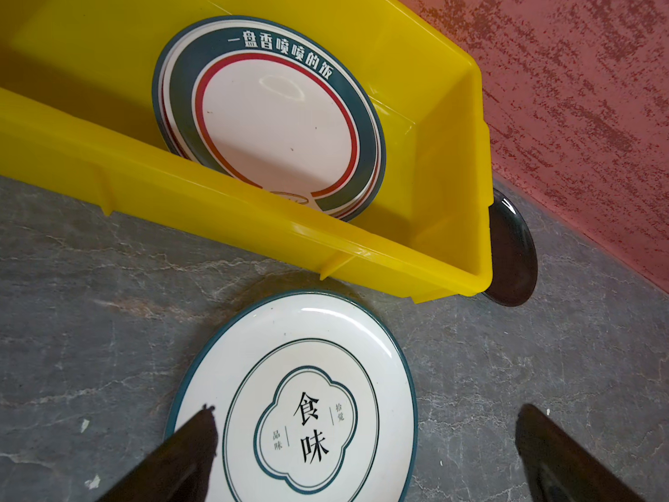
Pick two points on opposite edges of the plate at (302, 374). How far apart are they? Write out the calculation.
Actual size ≈ 17.9 cm
Opposite edges: (172, 407), (416, 407)
Size in pixels = 416 - 172 = 244 px
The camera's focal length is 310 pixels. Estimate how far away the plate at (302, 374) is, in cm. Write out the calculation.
Distance = focal length * actual size / size in pixels = 310 * 17.9 / 244 = 22.7 cm
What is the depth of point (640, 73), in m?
0.33
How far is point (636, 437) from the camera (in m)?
0.43
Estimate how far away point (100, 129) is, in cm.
13.4
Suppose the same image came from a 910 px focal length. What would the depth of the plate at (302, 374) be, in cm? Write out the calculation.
Distance = focal length * actual size / size in pixels = 910 * 17.9 / 244 = 66.8 cm
